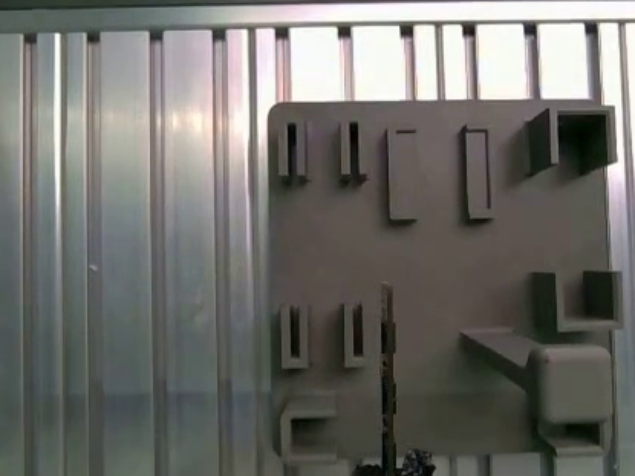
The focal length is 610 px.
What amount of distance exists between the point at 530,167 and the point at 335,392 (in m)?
0.182

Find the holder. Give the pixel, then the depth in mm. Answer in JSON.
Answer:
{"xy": [473, 279], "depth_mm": 366}

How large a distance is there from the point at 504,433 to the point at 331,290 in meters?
0.137

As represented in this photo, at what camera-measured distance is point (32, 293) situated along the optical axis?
0.380m

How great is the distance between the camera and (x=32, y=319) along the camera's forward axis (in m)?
0.379

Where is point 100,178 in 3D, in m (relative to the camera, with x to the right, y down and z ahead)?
(-0.134, -0.037, 0.381)

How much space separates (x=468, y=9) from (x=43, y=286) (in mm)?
317

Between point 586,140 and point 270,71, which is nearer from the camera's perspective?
point 586,140

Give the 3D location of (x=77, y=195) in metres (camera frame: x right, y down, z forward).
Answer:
(-0.148, -0.026, 0.381)

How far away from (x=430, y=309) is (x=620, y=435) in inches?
5.62

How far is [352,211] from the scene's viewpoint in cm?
37.1

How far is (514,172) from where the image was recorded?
368mm

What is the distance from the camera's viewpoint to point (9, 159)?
1.255 ft

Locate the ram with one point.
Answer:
(387, 352)

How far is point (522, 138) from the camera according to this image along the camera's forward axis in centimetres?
36.9

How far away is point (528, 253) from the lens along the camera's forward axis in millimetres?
366

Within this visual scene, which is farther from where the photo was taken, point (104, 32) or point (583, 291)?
point (104, 32)

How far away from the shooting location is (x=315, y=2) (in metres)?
0.386
